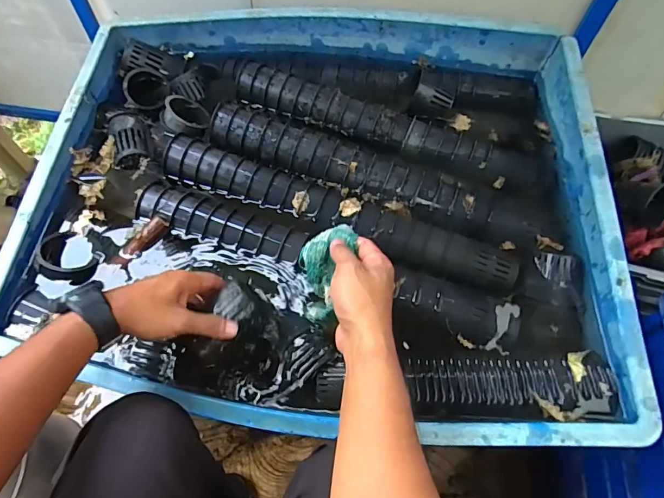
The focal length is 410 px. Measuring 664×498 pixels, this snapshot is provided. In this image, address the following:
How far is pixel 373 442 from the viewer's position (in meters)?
0.313

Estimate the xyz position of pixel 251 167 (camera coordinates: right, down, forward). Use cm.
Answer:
(-11.9, -11.9, 59.5)

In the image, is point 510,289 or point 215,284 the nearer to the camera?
point 215,284

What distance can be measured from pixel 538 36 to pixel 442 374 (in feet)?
1.816

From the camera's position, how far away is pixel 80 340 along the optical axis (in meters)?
0.342

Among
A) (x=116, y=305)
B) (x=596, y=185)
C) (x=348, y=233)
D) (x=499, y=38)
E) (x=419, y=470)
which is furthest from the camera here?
(x=499, y=38)

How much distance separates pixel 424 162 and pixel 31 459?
76.2cm

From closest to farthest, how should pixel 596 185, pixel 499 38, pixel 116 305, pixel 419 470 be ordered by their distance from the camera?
pixel 419 470 → pixel 116 305 → pixel 596 185 → pixel 499 38

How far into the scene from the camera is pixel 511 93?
0.720 m

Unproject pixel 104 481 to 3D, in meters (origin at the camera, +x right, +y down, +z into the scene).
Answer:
(-0.189, 0.193, 0.319)

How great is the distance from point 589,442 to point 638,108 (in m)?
0.677

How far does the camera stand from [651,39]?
0.740m

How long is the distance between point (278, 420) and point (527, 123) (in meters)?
0.600

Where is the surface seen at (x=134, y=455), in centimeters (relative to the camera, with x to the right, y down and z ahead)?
(-17.1, 17.8, 33.5)

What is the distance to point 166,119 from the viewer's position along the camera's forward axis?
650 mm

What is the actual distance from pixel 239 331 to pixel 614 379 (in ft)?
1.383

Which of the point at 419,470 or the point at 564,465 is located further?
the point at 564,465

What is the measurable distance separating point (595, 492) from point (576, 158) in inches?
19.21

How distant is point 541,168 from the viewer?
2.107 ft

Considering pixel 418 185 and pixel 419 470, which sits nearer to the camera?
pixel 419 470

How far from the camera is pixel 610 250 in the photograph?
1.690 feet

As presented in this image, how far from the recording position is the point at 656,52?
2.462ft

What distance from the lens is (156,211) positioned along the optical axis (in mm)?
564
